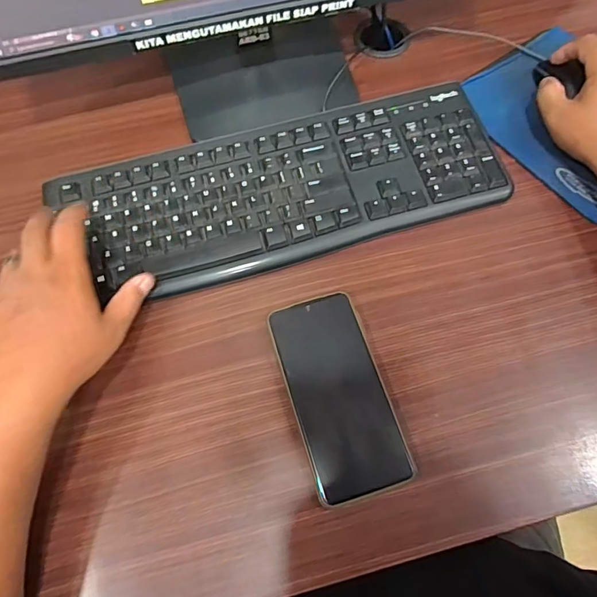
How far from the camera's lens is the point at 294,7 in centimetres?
43.3

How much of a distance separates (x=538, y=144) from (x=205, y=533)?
0.48 metres

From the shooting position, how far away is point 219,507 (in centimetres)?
35.3

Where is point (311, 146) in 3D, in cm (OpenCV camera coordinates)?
(1.3, -15.1, 45.0)

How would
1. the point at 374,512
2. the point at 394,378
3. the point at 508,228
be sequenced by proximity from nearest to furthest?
the point at 374,512 < the point at 394,378 < the point at 508,228

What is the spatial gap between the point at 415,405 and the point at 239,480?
0.15 m

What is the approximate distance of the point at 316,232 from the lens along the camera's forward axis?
42.0cm

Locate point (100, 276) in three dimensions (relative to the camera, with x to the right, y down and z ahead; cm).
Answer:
(-17.7, -2.0, 40.3)

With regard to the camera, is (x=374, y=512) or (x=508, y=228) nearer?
(x=374, y=512)

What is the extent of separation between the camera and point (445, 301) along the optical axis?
0.41 meters

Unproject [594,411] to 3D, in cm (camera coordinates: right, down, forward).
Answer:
(24.3, 9.3, 37.1)

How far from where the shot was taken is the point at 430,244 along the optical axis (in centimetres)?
42.4

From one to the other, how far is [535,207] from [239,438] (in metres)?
0.35

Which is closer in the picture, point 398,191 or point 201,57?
point 398,191

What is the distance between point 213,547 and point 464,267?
31.8 centimetres

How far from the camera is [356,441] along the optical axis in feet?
1.16

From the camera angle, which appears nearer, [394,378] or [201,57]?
[394,378]

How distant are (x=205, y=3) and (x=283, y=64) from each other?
0.11 meters

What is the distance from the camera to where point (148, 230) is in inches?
16.59

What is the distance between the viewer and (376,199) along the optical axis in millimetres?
429

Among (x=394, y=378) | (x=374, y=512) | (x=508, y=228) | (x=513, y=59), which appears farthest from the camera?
(x=513, y=59)

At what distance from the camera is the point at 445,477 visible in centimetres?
35.2

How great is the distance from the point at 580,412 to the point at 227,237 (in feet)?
1.10
